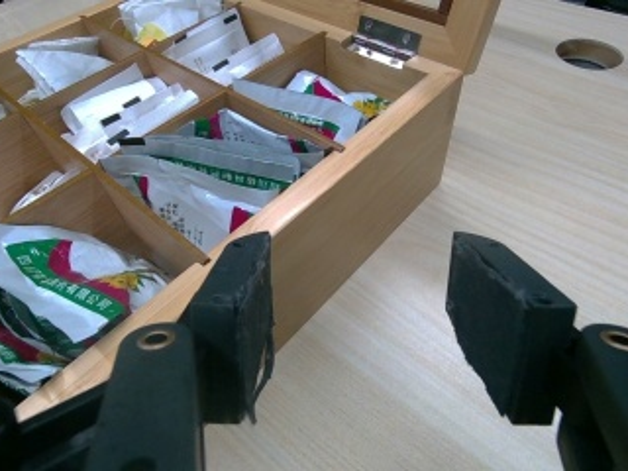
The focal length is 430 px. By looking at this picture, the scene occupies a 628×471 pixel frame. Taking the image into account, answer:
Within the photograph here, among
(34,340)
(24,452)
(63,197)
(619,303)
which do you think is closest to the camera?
(24,452)

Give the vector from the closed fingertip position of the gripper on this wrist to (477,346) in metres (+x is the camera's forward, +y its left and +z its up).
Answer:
(-0.025, -0.022, -0.016)

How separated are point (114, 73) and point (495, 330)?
0.229 metres

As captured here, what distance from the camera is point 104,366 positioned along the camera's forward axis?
0.394 feet

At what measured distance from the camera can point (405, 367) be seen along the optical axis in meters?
0.189

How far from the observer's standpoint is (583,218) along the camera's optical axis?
23.4cm

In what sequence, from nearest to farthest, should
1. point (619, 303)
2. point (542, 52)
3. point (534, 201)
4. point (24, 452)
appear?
1. point (24, 452)
2. point (619, 303)
3. point (534, 201)
4. point (542, 52)

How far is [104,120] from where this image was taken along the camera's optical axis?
203 mm

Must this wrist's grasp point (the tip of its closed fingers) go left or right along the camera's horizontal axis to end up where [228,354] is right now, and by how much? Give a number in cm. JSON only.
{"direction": "left", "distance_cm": 2.5}

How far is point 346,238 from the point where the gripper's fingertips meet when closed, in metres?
0.081

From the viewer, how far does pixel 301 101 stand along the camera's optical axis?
0.635 ft

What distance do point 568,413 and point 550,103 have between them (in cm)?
29.4

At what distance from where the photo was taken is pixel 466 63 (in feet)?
0.661

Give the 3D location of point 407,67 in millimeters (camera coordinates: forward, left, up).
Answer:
(208, -46, 82)

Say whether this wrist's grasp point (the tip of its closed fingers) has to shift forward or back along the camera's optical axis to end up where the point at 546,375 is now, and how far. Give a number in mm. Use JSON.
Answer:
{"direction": "back", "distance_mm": 40}

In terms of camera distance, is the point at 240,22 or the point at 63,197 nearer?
the point at 63,197

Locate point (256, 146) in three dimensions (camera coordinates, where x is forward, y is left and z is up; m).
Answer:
(0.170, 0.023, 0.035)

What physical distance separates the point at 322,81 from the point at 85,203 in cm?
12.8

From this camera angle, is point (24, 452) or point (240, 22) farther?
point (240, 22)

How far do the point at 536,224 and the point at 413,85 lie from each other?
0.104 metres

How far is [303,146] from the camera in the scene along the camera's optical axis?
17.2 centimetres

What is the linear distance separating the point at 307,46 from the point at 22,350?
0.617ft

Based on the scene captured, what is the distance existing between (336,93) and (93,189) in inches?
4.85

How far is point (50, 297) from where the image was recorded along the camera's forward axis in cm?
13.2

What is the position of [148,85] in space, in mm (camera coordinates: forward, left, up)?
(236, 91, 83)

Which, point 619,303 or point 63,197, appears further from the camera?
point 619,303

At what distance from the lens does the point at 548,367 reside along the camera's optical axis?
0.235 feet
